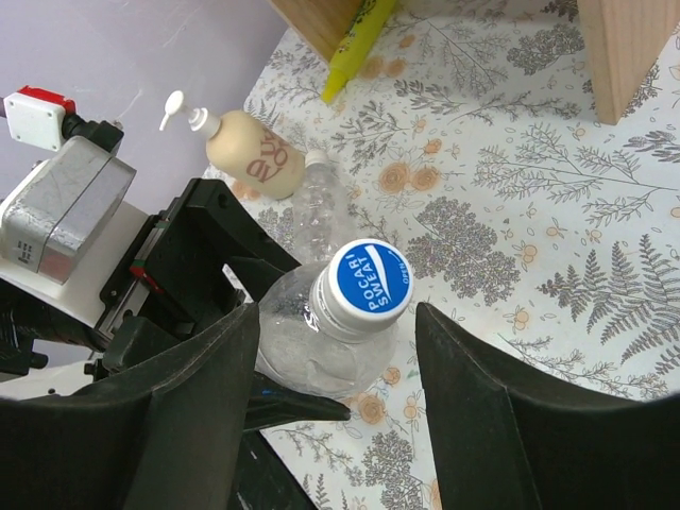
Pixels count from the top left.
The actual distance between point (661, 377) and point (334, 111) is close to 473 millimetres.
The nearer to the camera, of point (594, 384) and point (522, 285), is point (594, 384).
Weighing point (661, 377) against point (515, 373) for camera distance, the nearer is point (515, 373).
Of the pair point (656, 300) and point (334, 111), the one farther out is point (334, 111).
